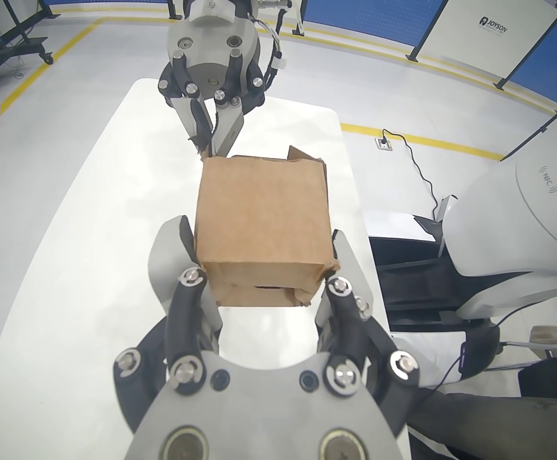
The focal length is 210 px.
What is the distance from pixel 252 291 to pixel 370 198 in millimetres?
1389

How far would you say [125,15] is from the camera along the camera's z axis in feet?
7.047

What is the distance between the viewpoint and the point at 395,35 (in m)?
2.238

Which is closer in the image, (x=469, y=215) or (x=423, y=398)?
(x=469, y=215)

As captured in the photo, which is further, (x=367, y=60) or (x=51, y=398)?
(x=367, y=60)

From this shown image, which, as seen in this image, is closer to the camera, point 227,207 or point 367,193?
point 227,207

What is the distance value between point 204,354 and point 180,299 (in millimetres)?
21

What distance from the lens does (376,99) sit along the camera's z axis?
6.153 ft

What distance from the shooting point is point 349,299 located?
0.280ft

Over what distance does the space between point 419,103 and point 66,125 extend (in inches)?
116.71

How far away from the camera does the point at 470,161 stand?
163.1 cm

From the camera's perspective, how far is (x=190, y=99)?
152 millimetres

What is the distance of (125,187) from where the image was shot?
15.58 inches

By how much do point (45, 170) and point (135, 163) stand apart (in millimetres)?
1194

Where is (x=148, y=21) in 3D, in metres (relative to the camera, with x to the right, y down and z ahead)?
(-1.317, -2.368, 2.112)

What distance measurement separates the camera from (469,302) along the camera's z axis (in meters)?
0.492

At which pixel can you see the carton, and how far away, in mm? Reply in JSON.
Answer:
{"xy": [262, 213], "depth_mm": 108}

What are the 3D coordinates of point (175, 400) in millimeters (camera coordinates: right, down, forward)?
(-24, 45, 53)
